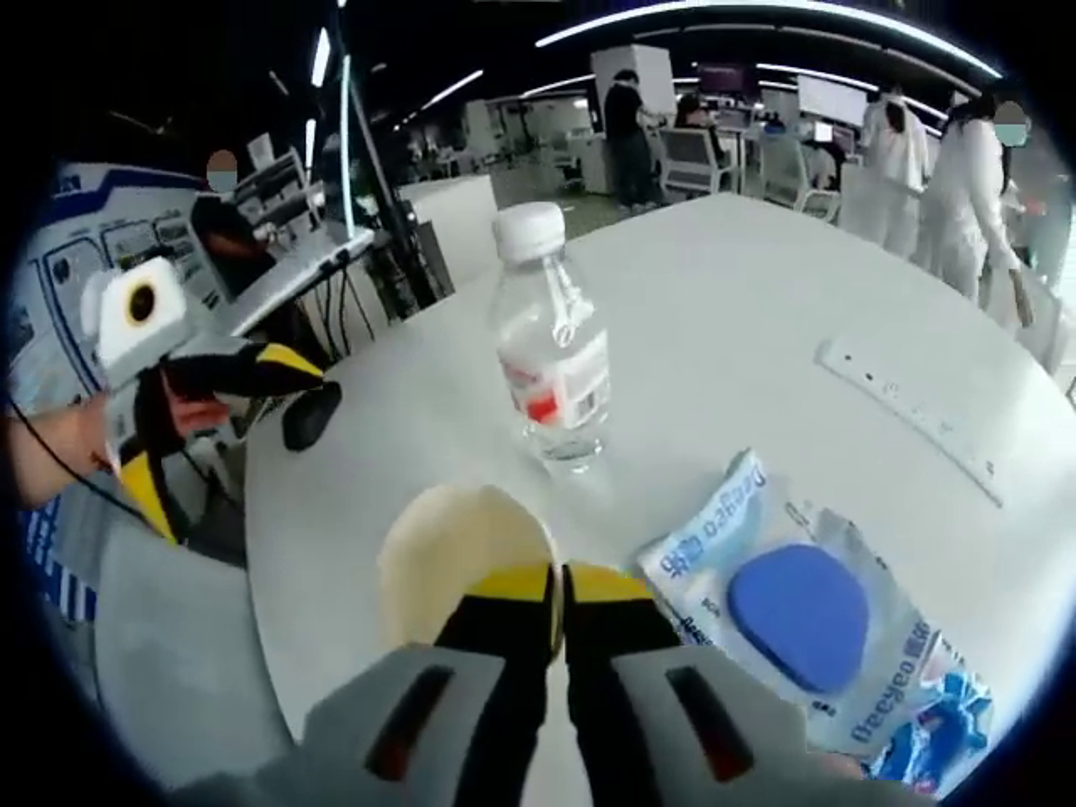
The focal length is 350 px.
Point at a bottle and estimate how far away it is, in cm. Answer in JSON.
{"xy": [547, 323], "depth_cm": 16.0}
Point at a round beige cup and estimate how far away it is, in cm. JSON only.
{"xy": [446, 555], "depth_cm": 11.7}
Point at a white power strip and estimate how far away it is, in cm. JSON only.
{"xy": [843, 360], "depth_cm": 27.7}
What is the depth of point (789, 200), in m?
1.708
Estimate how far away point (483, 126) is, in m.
3.907
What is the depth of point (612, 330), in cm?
36.5
